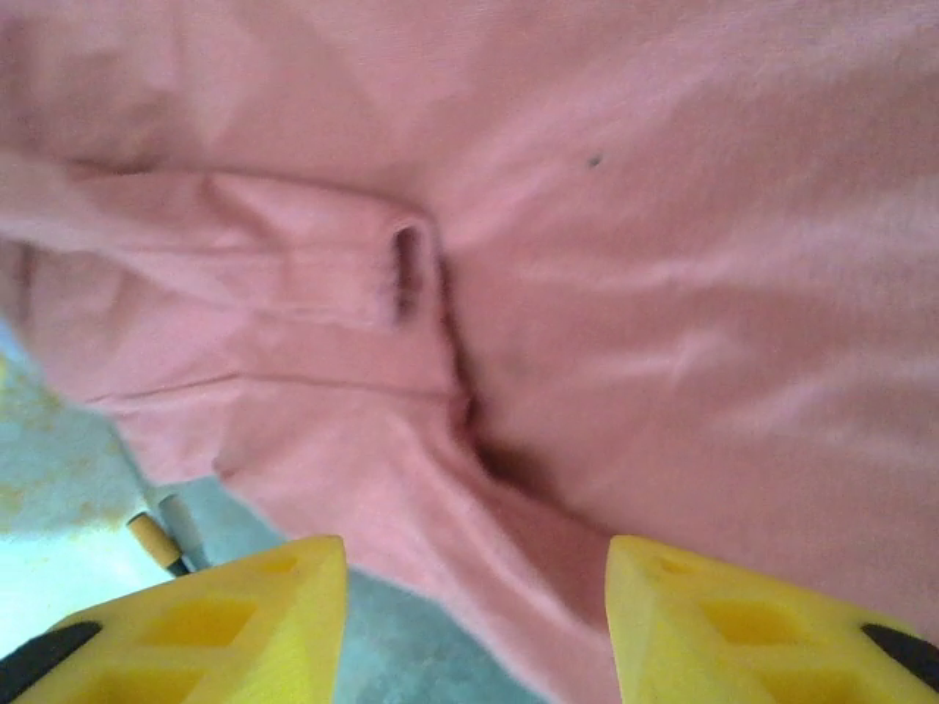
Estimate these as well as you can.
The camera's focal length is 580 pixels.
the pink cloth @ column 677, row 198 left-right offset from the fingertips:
4.3 cm right
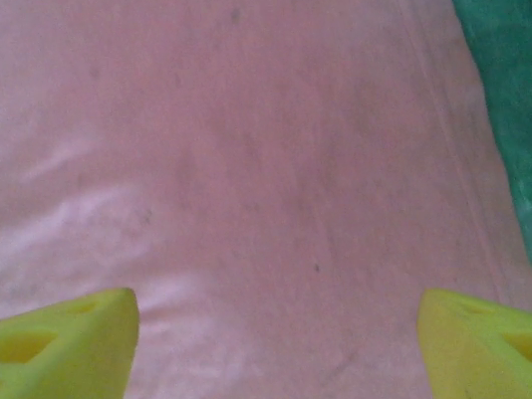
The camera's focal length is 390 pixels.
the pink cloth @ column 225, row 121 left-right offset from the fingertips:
2.6 cm left
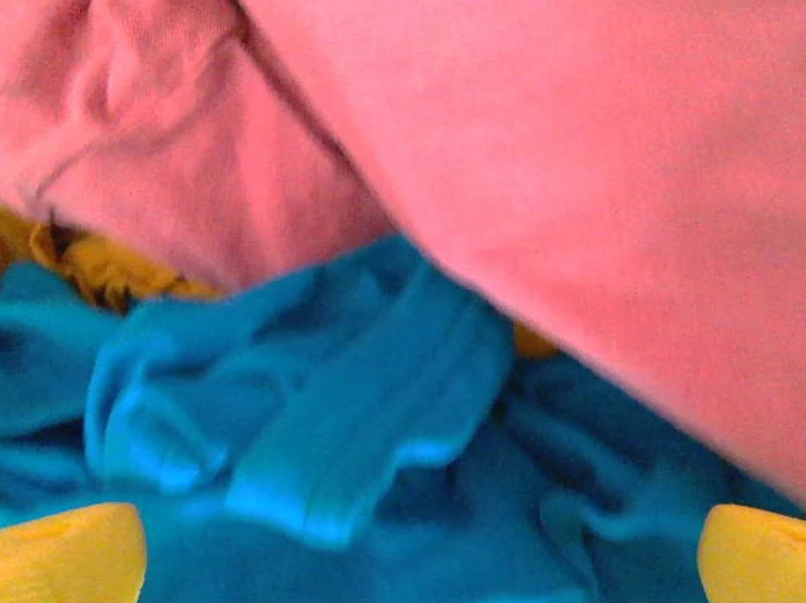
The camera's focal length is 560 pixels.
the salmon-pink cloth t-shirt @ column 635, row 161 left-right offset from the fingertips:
3.5 cm right
